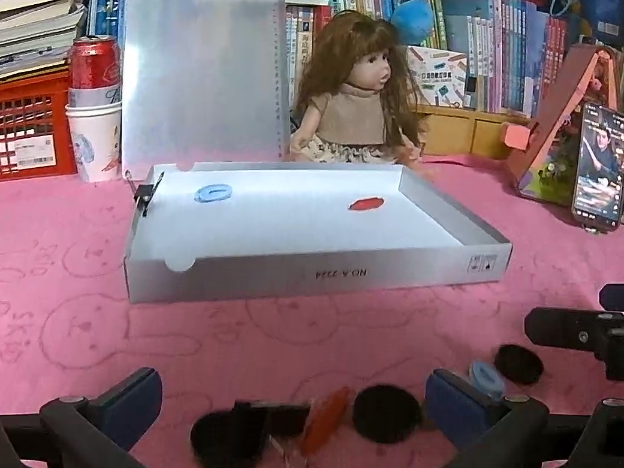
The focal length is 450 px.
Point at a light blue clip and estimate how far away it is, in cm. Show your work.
Position in the image: (213, 195)
Opposite edges: (194, 195), (232, 190)
Size in the image = √((232 - 194)² + (195 - 190)²) = 38 px
Actual size ≈ 4.0 cm
Distance = focal length · actual size / size in the image = 450 · 4.0 / 38 = 47.4 cm
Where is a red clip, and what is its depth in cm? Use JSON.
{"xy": [367, 202], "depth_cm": 47.1}
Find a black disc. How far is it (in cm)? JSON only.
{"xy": [227, 444], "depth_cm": 18.6}
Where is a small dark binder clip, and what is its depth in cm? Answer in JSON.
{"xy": [284, 417], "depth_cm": 19.0}
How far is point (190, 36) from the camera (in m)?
0.526
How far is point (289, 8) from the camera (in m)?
0.575
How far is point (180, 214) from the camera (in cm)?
42.0
